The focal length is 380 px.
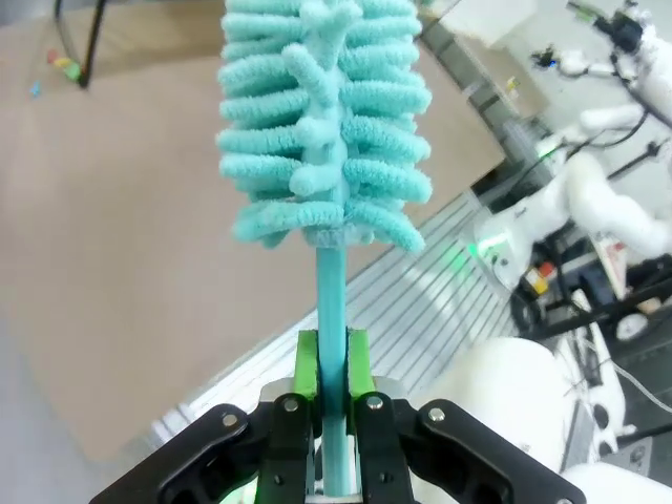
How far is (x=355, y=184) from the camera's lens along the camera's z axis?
0.112 meters

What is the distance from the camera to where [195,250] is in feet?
1.361

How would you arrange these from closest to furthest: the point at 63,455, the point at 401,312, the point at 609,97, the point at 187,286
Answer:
the point at 63,455 < the point at 187,286 < the point at 401,312 < the point at 609,97

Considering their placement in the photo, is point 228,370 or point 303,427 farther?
point 228,370

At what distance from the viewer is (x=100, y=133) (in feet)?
1.281

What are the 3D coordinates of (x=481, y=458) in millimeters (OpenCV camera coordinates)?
(34, 47, 81)

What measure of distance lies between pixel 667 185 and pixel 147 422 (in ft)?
10.463

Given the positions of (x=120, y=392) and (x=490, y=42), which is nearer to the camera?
(x=120, y=392)

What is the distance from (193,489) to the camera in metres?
0.080

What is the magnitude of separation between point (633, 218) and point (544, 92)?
83.24 inches

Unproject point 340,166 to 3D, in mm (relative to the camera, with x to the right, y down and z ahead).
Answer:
(-1, -30, 108)

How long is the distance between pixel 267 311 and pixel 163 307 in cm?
12.2

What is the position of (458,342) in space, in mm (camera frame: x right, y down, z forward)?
(256, 164, 806)

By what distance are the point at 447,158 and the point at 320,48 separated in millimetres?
786

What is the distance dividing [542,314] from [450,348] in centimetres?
43.9

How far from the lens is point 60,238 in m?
0.325

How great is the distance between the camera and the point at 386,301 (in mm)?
722

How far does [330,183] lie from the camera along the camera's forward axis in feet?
0.344

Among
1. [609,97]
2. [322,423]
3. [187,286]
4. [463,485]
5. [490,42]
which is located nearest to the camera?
[463,485]

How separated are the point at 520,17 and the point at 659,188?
64.58 inches

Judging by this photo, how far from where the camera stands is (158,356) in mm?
347

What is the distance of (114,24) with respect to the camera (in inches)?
17.60

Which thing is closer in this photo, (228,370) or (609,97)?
(228,370)
